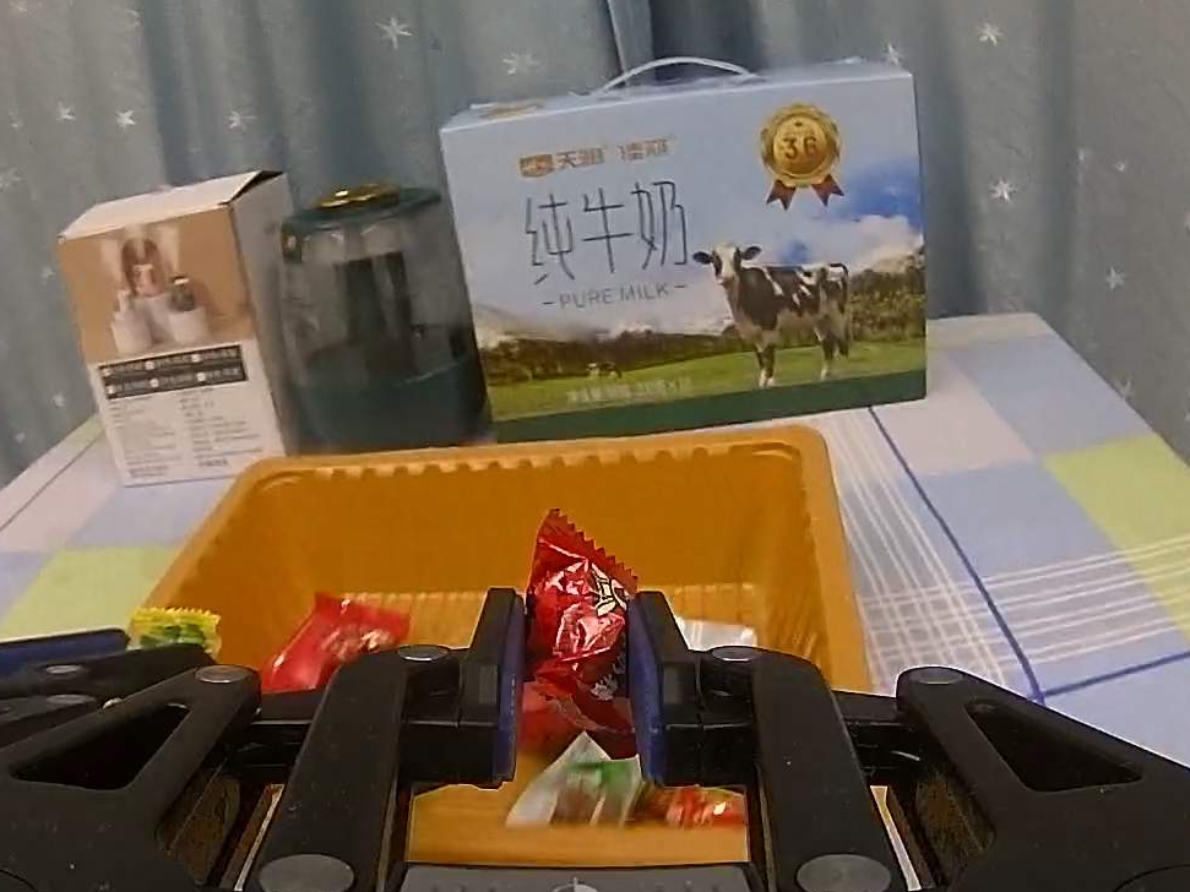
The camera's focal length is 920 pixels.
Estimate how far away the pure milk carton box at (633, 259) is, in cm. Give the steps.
Real span ≈ 27.3 cm
Edges: (467, 277), (923, 228)
Apparent span = √((923 − 467)² + (277 − 228)²) = 459 px
Depth = focal length × real span ÷ apparent span = 920 × 27.3 ÷ 459 = 54.7 cm
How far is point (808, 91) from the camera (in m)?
0.487
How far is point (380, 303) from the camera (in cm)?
54.6
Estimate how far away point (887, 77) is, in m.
0.482
